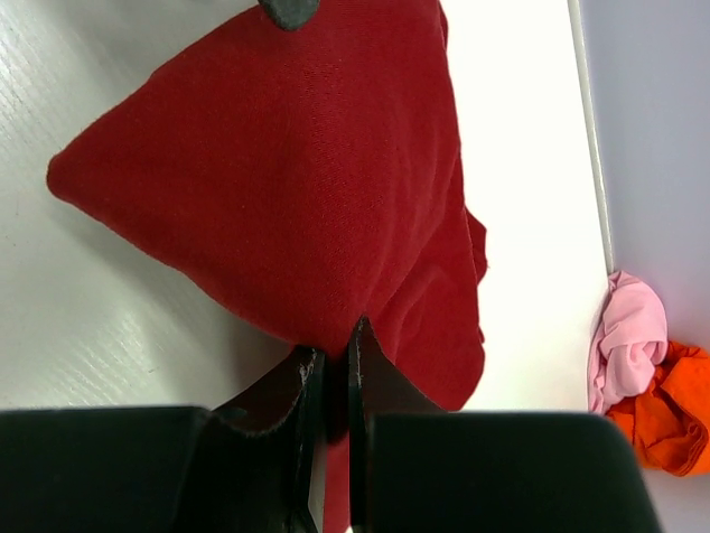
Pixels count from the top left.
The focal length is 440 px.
Query: If I drew a straight line from point (69,66) to point (532,83), how long would it be? [inches] Leave out the unit.
Result: 12.5
Query: If I drew a straight line from point (125,46) to point (366,30), how long would it be? [inches] Leave out the unit.
Result: 3.6
Query: If I drew a straight line from point (252,237) to point (522,301), how long would it be? [inches] Leave out the unit.
Result: 12.9
Query: Tell me how far into the scene point (252,237) sits, measured from the camera. [inches] Leave out the unit.
Result: 4.7
Query: nearer the camera? point (69,66) or point (532,83)
Result: point (69,66)
